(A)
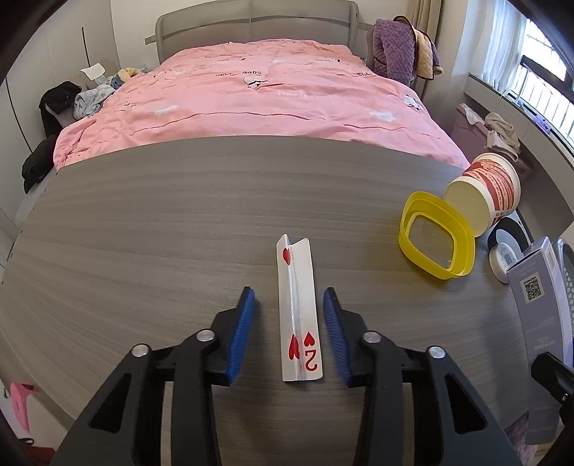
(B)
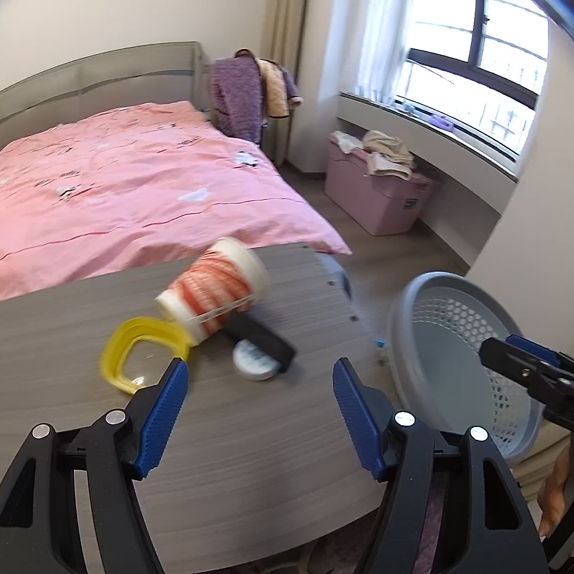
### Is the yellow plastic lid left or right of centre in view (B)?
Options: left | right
left

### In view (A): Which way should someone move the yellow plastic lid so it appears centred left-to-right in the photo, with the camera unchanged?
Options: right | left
left

